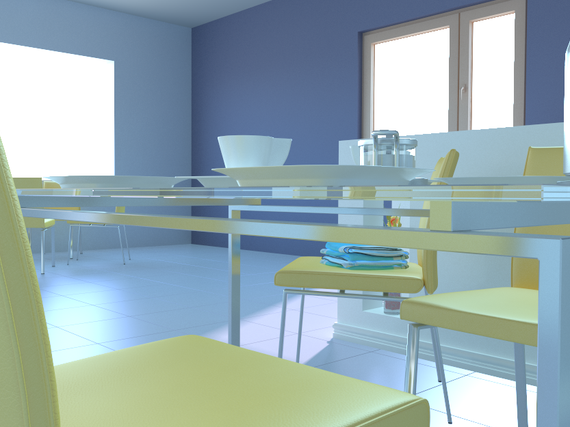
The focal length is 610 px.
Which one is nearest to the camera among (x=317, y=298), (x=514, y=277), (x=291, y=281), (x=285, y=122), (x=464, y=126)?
(x=514, y=277)

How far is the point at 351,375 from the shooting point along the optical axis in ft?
6.44

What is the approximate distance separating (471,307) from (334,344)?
51.3 inches

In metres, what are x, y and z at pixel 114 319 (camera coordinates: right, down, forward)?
(-0.79, 0.49, 2.79)

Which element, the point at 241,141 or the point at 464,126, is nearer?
the point at 241,141

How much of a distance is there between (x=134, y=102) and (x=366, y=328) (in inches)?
191

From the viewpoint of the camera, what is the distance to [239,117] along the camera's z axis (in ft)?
20.9

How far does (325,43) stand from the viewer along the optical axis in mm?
5465

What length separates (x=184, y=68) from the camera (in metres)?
6.93

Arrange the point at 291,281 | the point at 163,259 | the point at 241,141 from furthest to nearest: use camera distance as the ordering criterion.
the point at 163,259 > the point at 291,281 > the point at 241,141

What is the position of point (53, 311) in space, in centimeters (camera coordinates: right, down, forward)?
(-114, 48, 296)

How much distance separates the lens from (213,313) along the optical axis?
2960 millimetres

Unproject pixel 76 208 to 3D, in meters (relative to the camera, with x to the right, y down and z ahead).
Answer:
(-1.98, -0.05, 5.72)

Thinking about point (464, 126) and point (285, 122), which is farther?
point (285, 122)

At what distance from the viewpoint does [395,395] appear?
24.0 inches

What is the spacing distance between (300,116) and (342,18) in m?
0.96

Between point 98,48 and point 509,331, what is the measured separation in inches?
235

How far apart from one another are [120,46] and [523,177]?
6097mm

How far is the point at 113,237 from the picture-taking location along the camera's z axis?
20.9ft

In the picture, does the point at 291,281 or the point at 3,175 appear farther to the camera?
the point at 291,281

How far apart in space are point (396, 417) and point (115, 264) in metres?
4.67

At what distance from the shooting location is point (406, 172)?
655 millimetres

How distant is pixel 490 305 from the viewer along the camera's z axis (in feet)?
3.70
